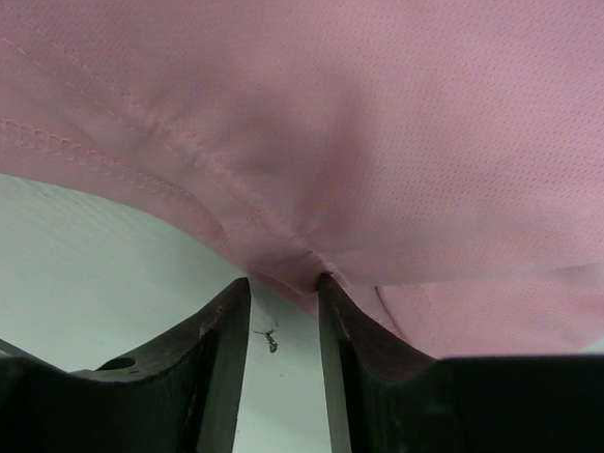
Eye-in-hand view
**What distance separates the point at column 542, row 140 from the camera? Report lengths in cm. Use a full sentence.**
The image puts the point at column 542, row 140 at a depth of 10.3 cm.

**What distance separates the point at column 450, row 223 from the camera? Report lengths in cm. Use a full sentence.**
The image puts the point at column 450, row 223 at a depth of 11.8 cm.

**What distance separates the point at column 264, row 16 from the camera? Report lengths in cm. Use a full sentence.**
The image puts the point at column 264, row 16 at a depth of 9.2 cm.

